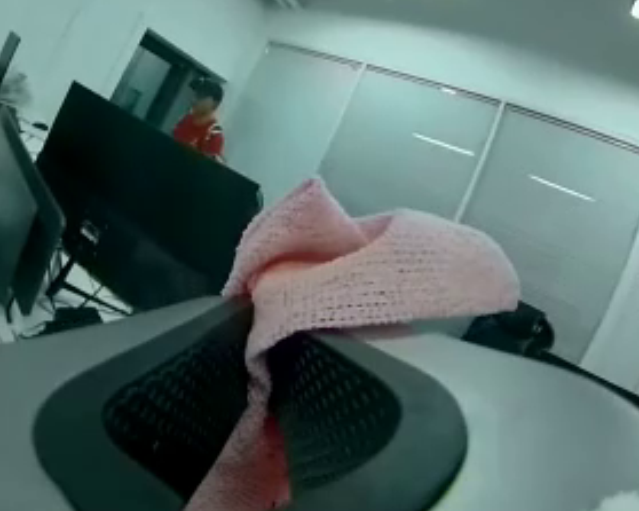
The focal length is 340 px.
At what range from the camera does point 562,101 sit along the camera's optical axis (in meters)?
2.07

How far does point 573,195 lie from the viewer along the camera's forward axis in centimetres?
210.0

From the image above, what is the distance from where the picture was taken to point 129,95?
2.79 meters

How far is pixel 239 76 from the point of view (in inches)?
125.10

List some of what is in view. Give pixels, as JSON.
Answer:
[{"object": "cloth", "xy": [374, 269]}]

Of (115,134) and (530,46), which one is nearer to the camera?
(115,134)

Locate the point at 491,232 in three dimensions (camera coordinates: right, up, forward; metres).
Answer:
(1.167, 0.103, 2.329)

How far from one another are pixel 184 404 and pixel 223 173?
65.5 cm

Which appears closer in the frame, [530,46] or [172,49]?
[530,46]

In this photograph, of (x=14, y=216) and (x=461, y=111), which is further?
(x=461, y=111)

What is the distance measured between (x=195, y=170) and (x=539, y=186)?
7.612 feet

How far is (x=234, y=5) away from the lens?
267.3 cm

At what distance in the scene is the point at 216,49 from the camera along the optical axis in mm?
2835

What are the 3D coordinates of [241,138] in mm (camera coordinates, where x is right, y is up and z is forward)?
(-751, 1107, 3153)

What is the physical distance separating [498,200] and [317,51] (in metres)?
2.03

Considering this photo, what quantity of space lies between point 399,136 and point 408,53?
0.73 metres

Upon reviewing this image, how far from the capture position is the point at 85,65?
6.514 feet

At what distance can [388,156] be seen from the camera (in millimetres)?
2590
